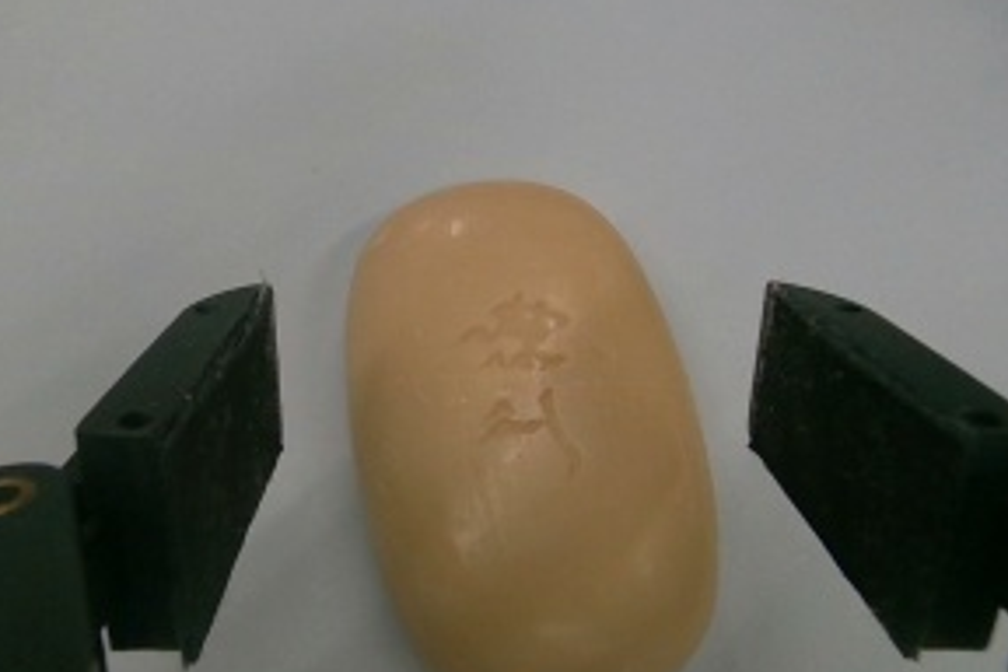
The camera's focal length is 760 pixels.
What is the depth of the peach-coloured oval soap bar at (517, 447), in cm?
12.4
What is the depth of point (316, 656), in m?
0.126
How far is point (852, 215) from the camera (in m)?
0.166
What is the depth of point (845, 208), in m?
0.166
